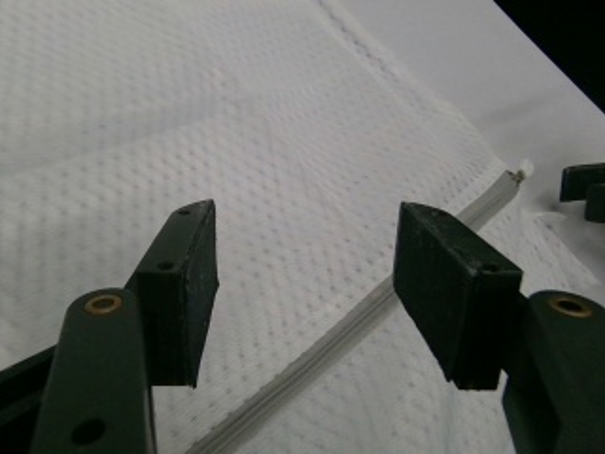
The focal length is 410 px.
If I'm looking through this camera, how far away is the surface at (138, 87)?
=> Around 0.188 m.
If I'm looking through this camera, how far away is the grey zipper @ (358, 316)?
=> Around 0.188 m.
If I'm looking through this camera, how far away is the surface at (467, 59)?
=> Around 0.363 m.
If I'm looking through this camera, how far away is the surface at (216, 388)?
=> Around 0.144 m.
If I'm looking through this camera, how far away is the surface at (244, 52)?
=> Around 0.232 m.
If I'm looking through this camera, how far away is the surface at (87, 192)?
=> Around 0.155 m.
